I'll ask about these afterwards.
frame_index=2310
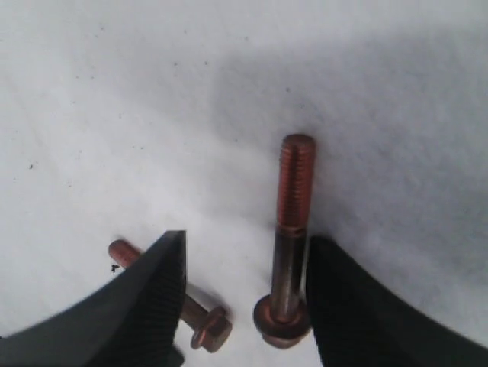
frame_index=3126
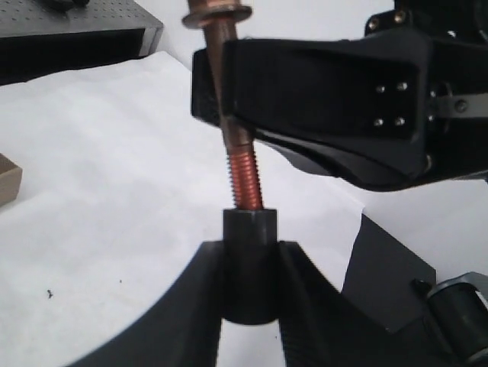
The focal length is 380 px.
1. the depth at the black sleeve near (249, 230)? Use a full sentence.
The estimated depth of the black sleeve near (249, 230) from the camera is 4.3 inches.
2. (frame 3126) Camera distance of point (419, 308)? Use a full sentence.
The camera is separated from point (419, 308) by 25.6 inches.
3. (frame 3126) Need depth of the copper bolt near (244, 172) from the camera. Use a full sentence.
The estimated depth of the copper bolt near (244, 172) from the camera is 4.5 inches.
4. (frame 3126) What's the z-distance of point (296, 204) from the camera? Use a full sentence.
The distance from the camera to point (296, 204) is 27.6 inches.
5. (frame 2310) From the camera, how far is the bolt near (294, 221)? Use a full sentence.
The z-distance from the camera to the bolt near (294, 221) is 4.2 inches.
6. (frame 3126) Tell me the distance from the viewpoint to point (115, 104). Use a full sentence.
Point (115, 104) is at a depth of 25.9 inches.
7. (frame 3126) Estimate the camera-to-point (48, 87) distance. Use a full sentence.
Point (48, 87) is at a depth of 23.8 inches.
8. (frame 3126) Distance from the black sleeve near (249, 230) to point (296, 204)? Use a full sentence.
A straight line from point (296, 204) to the black sleeve near (249, 230) would be 23.7 inches long.
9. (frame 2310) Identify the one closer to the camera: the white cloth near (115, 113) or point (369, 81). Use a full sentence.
Between the white cloth near (115, 113) and point (369, 81), the one closer to the camera is point (369, 81).
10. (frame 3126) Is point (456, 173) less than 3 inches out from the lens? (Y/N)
N.
